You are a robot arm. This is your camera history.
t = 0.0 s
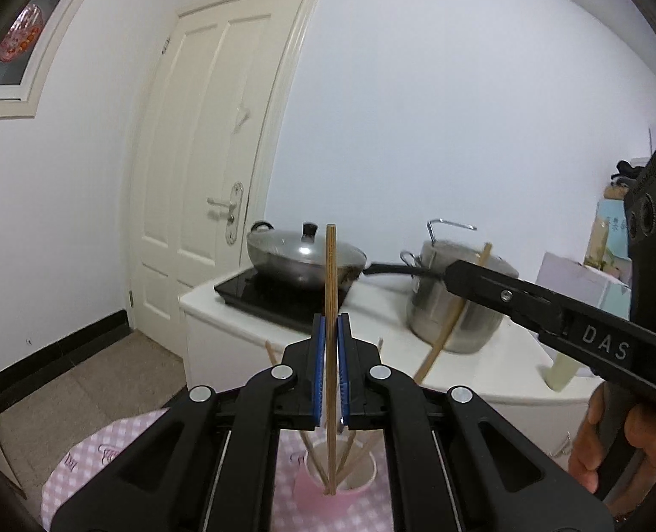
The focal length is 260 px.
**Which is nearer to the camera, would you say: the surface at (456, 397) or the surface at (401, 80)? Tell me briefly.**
Pretty sure it's the surface at (456, 397).

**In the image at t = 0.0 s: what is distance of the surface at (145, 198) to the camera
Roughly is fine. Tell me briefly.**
The depth is 1.11 m.

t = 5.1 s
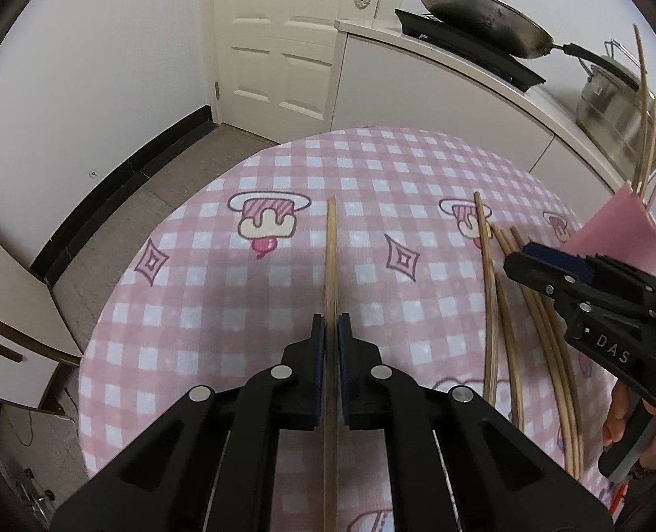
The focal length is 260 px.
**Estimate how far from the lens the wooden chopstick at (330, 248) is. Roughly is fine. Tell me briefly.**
It's about 0.15 m away.

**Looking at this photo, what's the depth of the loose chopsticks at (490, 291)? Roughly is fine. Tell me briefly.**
Around 0.15 m.

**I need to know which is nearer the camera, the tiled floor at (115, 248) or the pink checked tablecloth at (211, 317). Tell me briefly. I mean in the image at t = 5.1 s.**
The pink checked tablecloth is nearer.

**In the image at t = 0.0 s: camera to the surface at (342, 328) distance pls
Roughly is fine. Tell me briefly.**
Looks like 0.11 m.

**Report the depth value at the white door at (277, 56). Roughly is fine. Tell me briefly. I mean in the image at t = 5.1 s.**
Around 0.84 m.

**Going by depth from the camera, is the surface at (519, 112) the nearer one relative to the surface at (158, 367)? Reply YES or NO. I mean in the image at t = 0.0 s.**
YES

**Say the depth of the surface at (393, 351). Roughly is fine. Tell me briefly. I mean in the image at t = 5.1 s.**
Roughly 0.13 m.

